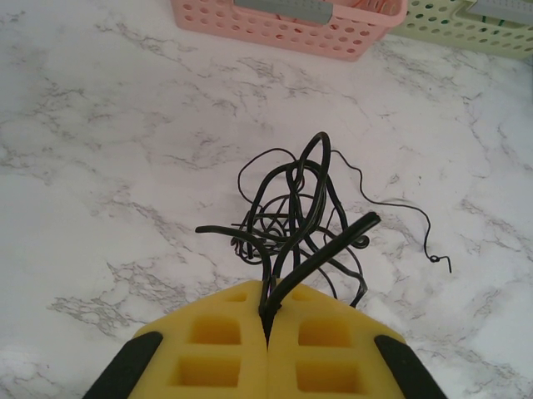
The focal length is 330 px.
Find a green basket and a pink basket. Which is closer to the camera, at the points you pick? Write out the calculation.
Green basket: at (445, 22), depth: about 33.7 cm
Pink basket: at (358, 24), depth: about 28.2 cm
Compare the depths: 28.2 < 33.7
Closer: pink basket
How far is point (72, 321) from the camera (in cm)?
27.2
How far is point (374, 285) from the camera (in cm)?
32.0
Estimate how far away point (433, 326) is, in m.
0.323
